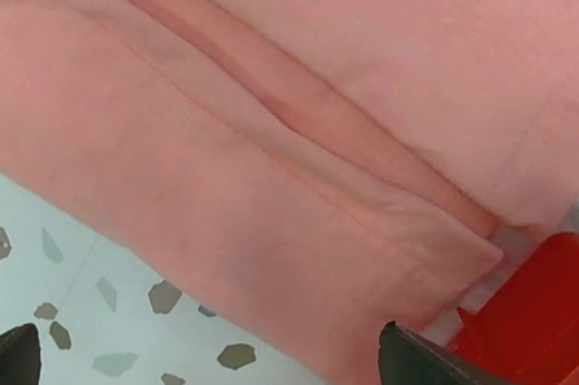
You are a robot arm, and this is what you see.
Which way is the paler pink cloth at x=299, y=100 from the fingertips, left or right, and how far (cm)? Best guess: 3.0 centimetres to the right.
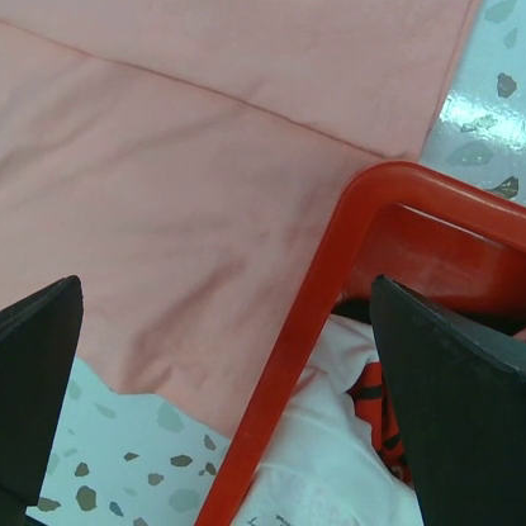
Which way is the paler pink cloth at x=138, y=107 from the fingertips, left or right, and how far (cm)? Best guess: 4.6 centimetres to the left.
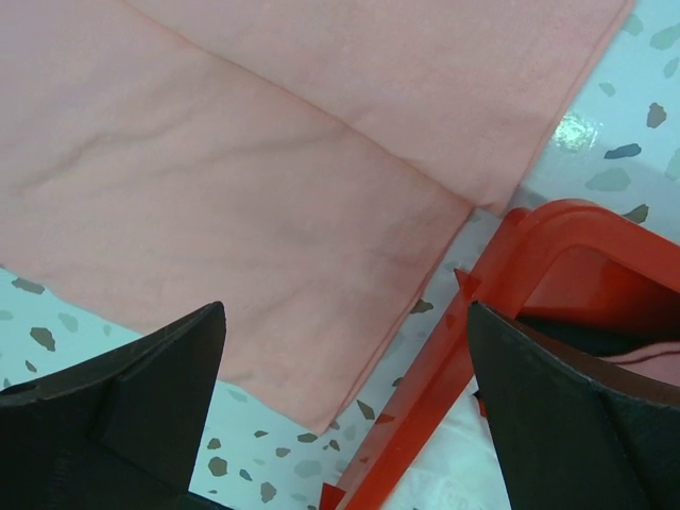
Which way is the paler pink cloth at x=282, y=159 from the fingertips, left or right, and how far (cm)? Best guess: 3.3 centimetres to the left.
